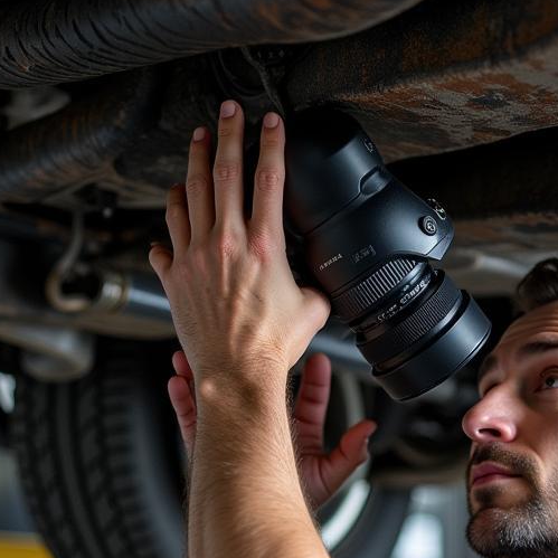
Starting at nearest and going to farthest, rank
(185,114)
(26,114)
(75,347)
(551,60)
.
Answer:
(551,60), (185,114), (26,114), (75,347)

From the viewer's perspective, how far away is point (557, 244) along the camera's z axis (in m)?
1.22

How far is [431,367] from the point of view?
980 mm

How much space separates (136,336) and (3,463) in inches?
214

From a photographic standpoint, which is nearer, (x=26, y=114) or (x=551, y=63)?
(x=551, y=63)

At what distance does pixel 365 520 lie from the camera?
90.3 inches

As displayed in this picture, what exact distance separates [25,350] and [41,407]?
0.14 m

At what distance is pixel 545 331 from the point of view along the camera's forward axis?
1150mm

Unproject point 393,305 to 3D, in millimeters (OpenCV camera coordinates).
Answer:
(85, 20, 948)

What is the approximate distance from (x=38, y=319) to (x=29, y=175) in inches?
17.9

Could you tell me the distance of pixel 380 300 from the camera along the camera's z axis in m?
0.94

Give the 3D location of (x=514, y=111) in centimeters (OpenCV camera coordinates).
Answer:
(17, -12, 90)

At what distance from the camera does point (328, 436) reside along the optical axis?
2028 mm

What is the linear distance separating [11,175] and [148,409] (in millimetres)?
707

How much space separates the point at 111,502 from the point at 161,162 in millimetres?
793

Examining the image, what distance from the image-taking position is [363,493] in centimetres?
235

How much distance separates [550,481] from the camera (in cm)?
106

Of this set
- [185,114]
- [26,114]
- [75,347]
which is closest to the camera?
[185,114]

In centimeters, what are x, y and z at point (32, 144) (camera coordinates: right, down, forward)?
(-21, -12, 113)

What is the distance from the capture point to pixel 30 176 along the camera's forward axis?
115 centimetres

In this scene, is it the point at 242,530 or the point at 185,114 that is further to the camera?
the point at 185,114

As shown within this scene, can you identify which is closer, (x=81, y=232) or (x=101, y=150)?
(x=101, y=150)

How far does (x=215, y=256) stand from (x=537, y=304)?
444 millimetres
